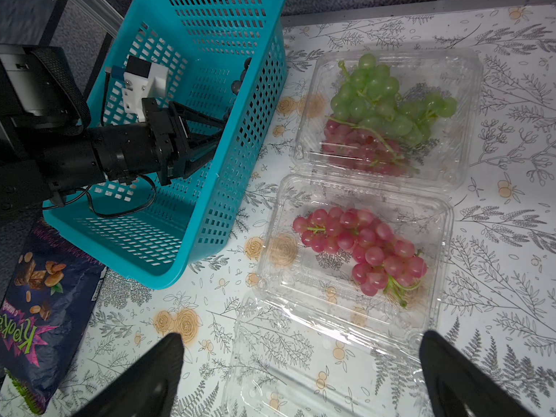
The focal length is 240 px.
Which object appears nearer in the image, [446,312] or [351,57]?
[446,312]

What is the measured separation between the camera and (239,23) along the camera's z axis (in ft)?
1.154

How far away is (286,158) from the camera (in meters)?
0.343

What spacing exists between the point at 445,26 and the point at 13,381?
783mm

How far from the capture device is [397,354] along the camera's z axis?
24.4 cm

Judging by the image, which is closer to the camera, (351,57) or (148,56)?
(351,57)

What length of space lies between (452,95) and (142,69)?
383 millimetres

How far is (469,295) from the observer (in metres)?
0.228

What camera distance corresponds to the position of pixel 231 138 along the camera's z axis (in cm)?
26.1

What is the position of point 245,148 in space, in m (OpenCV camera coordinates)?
(-0.039, -0.071, 0.313)

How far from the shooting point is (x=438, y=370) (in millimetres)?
83

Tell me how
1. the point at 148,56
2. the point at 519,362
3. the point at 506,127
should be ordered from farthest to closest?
the point at 148,56 → the point at 506,127 → the point at 519,362

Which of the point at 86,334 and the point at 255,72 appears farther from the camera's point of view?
the point at 86,334

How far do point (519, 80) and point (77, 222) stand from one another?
1.813 ft

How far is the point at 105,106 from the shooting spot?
1.217 feet

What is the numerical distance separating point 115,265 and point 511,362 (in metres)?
0.402

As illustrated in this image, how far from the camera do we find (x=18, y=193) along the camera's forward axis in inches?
8.60

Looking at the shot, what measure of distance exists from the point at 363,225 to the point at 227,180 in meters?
0.163

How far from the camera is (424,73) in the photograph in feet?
0.953

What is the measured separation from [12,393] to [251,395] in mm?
465

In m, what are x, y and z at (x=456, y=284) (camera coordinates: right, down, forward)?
(0.184, 0.073, 0.234)

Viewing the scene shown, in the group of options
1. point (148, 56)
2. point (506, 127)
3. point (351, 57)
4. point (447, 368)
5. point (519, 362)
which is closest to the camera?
point (447, 368)

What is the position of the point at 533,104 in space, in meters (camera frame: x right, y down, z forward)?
(0.275, -0.105, 0.238)
